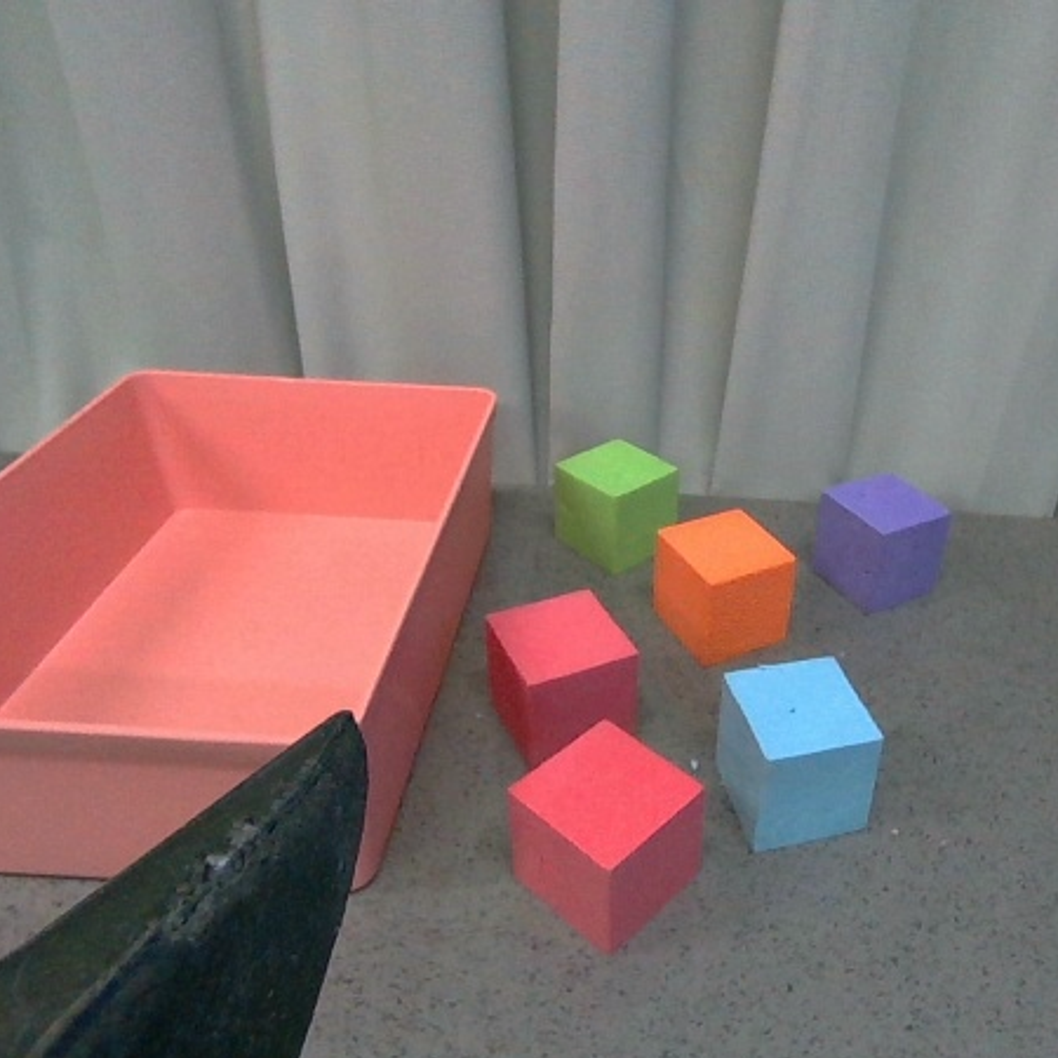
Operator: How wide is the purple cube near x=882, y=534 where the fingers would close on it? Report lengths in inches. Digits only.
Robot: 3.3
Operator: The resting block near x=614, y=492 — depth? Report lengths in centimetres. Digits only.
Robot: 59.9
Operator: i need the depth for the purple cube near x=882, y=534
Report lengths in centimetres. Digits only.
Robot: 57.2
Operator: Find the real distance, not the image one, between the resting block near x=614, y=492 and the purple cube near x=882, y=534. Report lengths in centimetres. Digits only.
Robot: 16.9
